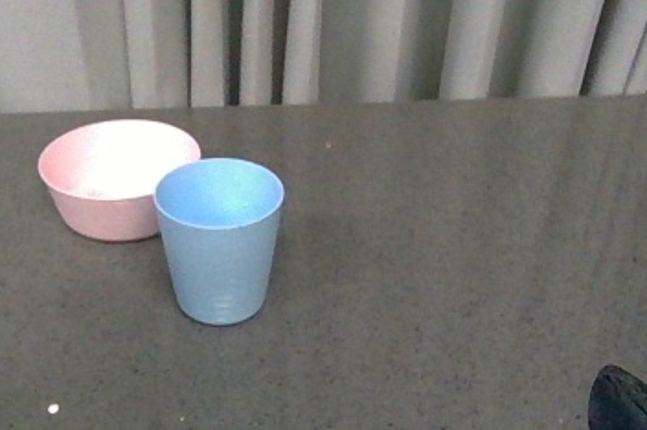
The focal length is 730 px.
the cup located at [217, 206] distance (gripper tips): 37.0 cm.
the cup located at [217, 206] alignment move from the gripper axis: Left 1.4 cm, down 15.4 cm.
